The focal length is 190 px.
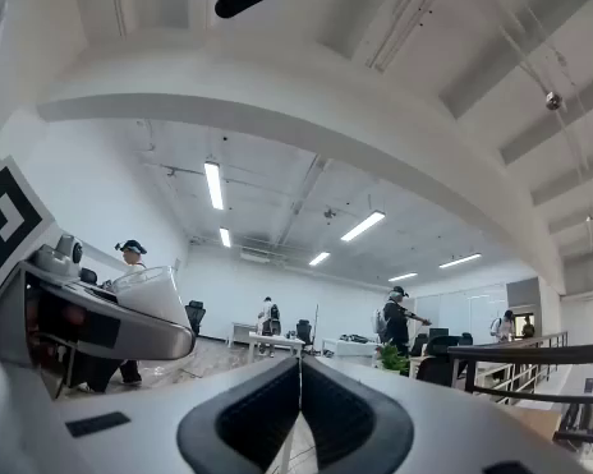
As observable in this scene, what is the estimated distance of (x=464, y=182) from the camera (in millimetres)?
1534

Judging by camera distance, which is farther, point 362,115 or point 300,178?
point 300,178

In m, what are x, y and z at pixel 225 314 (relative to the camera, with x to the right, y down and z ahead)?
(-2.438, 2.610, 6.018)

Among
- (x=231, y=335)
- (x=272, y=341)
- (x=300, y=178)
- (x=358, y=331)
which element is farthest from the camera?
(x=358, y=331)

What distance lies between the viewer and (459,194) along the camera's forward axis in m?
1.410

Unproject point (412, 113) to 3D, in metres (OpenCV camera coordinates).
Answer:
(1.182, -1.326, 1.710)

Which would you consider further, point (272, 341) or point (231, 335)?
point (231, 335)

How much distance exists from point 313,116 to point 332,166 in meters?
2.533

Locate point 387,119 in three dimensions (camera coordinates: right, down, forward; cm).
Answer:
(76.6, -102.4, 147.4)

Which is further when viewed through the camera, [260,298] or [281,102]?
[260,298]

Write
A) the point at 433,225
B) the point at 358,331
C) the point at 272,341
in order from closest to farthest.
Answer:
the point at 272,341
the point at 433,225
the point at 358,331

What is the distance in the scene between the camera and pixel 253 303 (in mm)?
6346

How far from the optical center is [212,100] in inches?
43.31

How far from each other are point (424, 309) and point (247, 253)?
6851 mm

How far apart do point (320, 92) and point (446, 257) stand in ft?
24.049

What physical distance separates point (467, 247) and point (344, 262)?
4.391 metres

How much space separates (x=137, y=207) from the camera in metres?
3.448

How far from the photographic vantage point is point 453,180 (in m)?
1.449

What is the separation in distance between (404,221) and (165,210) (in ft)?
20.756

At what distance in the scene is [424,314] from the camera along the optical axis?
5964mm

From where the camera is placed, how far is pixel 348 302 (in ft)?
22.908

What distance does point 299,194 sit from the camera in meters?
4.093

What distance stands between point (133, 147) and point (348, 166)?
408.3cm
